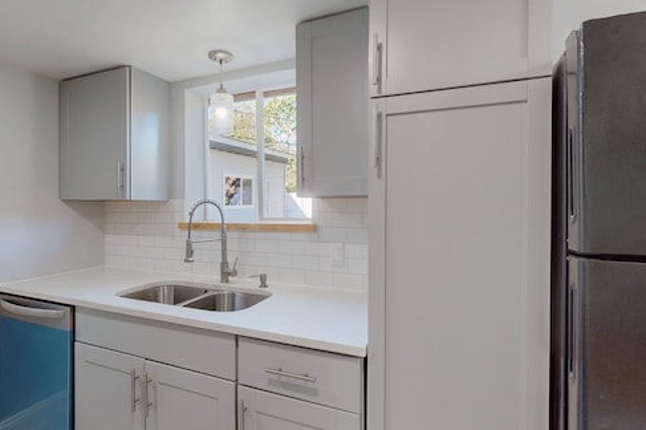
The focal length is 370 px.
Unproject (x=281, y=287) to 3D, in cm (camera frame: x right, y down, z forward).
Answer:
(-24, 40, 205)

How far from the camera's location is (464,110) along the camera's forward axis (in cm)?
110

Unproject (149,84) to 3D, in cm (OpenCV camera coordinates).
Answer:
(-109, -82, 219)

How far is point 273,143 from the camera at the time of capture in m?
2.38

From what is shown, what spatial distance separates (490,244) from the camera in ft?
3.55

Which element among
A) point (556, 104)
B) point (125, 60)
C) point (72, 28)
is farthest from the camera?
point (125, 60)

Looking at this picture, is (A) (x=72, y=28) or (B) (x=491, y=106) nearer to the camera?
(B) (x=491, y=106)

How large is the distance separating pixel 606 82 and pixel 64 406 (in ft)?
7.96

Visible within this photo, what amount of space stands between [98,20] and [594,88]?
6.02 ft

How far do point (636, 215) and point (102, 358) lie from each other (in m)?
2.00

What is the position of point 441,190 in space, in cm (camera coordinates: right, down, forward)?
(35, -7, 113)

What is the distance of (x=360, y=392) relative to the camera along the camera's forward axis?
123 cm

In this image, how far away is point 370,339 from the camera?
122 cm

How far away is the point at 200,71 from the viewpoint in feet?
7.17

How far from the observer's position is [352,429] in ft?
4.05

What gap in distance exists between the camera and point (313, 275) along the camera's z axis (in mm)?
2027

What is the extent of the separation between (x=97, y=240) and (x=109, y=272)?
31 cm

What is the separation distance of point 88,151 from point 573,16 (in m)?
2.44

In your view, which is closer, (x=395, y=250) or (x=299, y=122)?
(x=395, y=250)

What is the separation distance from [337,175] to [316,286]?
70 centimetres

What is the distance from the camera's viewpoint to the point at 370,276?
121 cm

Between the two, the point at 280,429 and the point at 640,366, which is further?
the point at 280,429

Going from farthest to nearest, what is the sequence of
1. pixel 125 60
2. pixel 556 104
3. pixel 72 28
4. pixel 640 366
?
pixel 125 60, pixel 72 28, pixel 556 104, pixel 640 366
